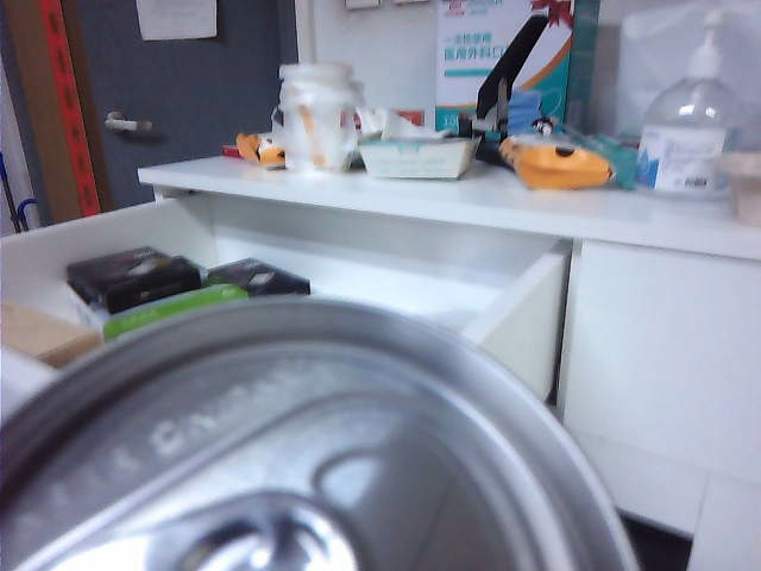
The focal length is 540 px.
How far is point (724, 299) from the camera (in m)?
0.42
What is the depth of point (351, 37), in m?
1.26
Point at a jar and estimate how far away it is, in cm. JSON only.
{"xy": [316, 113], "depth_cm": 64.2}
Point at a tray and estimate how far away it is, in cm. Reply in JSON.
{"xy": [416, 155], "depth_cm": 61.3}
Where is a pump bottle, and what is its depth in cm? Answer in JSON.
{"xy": [690, 131], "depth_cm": 47.7}
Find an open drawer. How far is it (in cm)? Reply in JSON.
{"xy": [392, 268], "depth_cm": 57.4}
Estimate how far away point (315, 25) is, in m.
1.30
